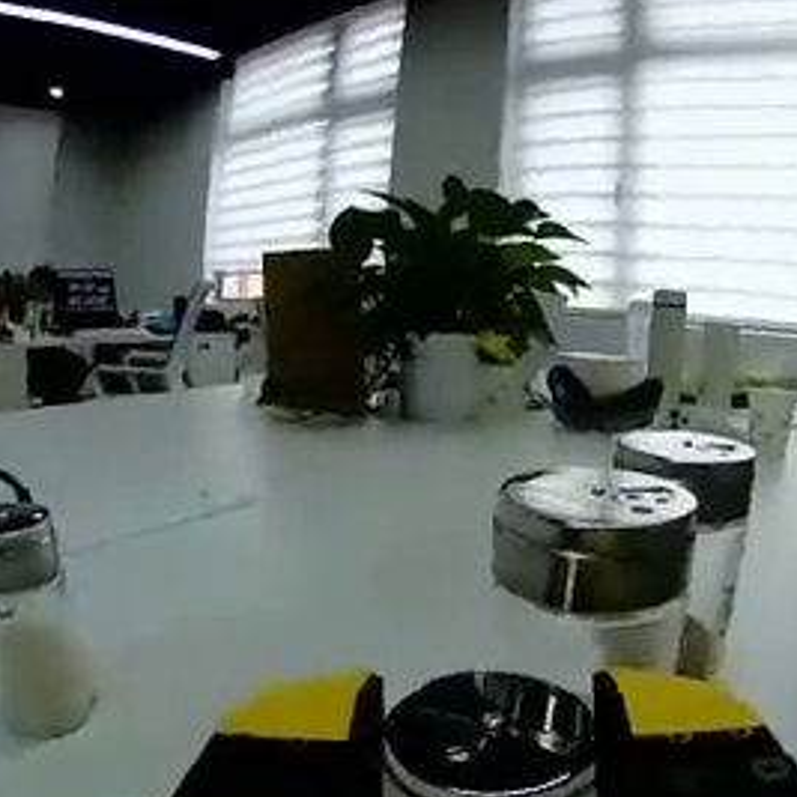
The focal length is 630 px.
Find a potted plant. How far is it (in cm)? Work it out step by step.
Position in the image: (452, 273)
Edges: (366, 326), (560, 258)
Size in the image = √((560 - 366)² + (326 - 258)²) = 206 px
Physical size ≈ 29.9 cm
Depth = focal length × physical size / size in the image = 630 × 29.9 / 206 = 91.4 cm
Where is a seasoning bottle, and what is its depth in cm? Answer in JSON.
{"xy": [708, 464], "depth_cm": 20.1}
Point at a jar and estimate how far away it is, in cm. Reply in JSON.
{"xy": [7, 556], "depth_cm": 16.8}
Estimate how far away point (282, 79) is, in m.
3.46
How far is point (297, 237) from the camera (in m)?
3.45
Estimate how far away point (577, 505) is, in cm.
15.1
